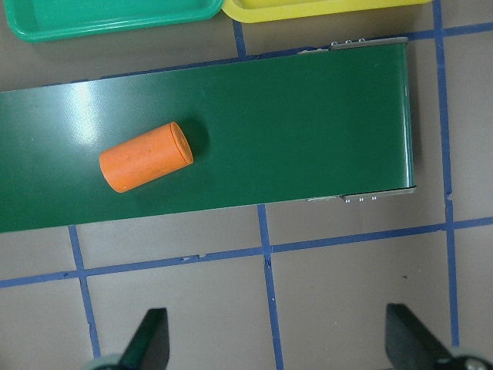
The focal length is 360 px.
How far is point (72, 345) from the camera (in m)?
0.487
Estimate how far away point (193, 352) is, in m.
0.487
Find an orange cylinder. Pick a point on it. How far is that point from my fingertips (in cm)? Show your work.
Where the fingertips would meet: at (274, 314), depth ≈ 16.0 cm
Orange cylinder: at (159, 152), depth ≈ 35.5 cm
Ahead = object depth - fingertip depth = 35.5 - 16.0 = 19.5 cm
Right of the fingertips ≈ -9.9 cm
Down from the fingertips ≈ -9.0 cm
Straight-line distance = √(ahead² + right² + down²) = √(19.5² + (-9.9)² + (-9.0)²) = 23.6 cm
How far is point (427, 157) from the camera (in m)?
0.446
